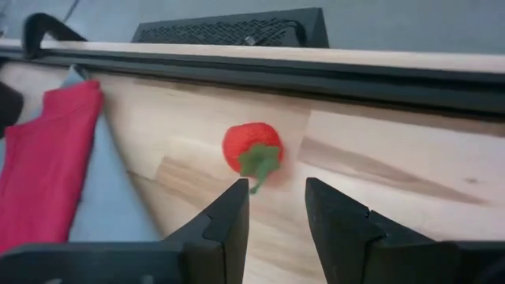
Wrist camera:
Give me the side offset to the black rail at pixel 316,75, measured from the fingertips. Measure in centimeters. Right by 3 cm.
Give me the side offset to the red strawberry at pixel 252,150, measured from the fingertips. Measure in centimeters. Left by 1 cm.
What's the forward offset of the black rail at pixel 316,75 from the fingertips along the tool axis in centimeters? Around 8 cm.
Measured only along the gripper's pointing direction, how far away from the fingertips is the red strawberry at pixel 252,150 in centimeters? Around 5 cm.
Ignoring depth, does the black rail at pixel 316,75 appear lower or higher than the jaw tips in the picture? Higher.
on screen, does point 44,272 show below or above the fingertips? Below.
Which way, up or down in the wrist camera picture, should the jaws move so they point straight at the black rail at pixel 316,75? Up.
